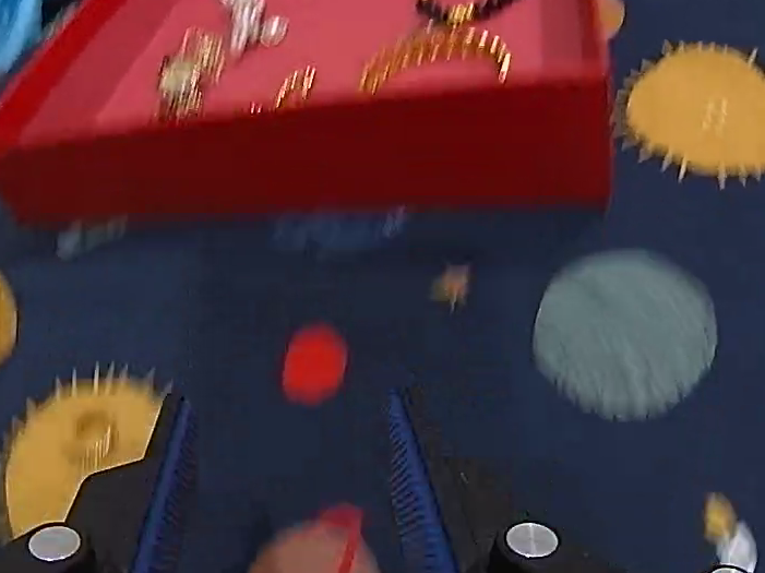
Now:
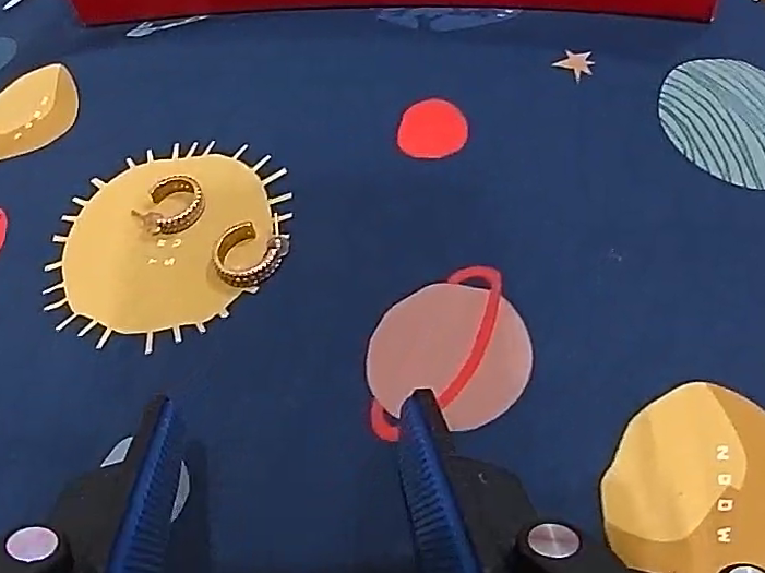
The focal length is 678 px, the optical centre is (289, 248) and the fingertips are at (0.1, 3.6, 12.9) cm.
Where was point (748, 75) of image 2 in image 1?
[639, 271]
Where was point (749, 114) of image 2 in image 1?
[632, 322]
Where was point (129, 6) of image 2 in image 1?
[59, 212]
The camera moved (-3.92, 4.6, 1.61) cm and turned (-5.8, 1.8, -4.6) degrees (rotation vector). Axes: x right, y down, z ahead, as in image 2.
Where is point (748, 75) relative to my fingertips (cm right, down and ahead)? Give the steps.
In image 1: (639, 271)
Lens distortion: too large to triangulate
Depth ≈ 15.6 cm
Right of the camera ≈ 13.1 cm
Down from the camera ≈ -4.9 cm
From the fingertips = (right, down, depth) − fingertips = (13.1, -4.9, 15.6) − (0.1, 3.6, 12.9) = (13.0, -8.5, 2.7) cm
Is that point where the fingertips would close? no
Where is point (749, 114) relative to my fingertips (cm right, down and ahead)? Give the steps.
In image 1: (632, 322)
Lens distortion: too large to triangulate
Depth ≈ 14.7 cm
Right of the camera ≈ 12.2 cm
Down from the camera ≈ -3.6 cm
From the fingertips = (right, down, depth) − fingertips = (12.2, -3.6, 14.7) − (0.1, 3.6, 12.9) = (12.1, -7.2, 1.8) cm
Is that point where the fingertips would close? no
